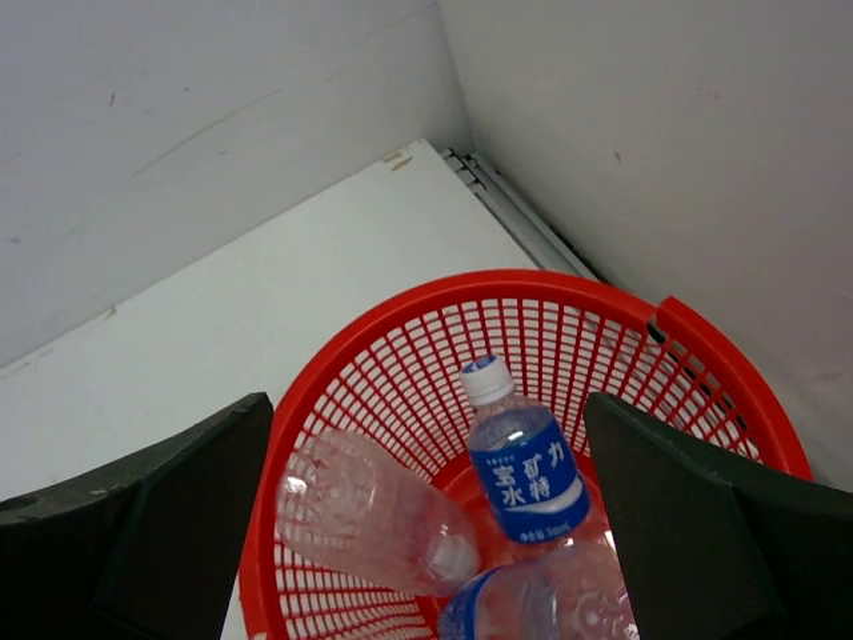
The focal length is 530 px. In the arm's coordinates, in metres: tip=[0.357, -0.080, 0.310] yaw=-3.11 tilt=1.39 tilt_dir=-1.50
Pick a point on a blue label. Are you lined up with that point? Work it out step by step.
Blue label: at (531, 480)
Where the gripper would land if lowered straight down: (500, 531)
Offset right in the picture ≈ 0.023 m
Offset up in the picture ≈ 0.022 m
Picture right, in the arm's axes = (cos(yaw), sin(yaw)) = (cos(-3.11), sin(-3.11)) = (-1.000, -0.032)
Picture up, in the arm's axes = (-sin(yaw), cos(yaw)) = (0.032, -1.000)
Move = offset right · picture right + offset up · picture up = 0.023 · (-1.000, -0.032) + 0.022 · (0.032, -1.000) = (-0.022, -0.023) m
Target = tip + move = (0.357, -0.080) + (-0.022, -0.023) = (0.335, -0.103) m
Length of the move = √((-0.022)² + (-0.023)²) = 0.032 m
Lined up (within 0.02 m)? 0.032 ≥ 0.02, so no
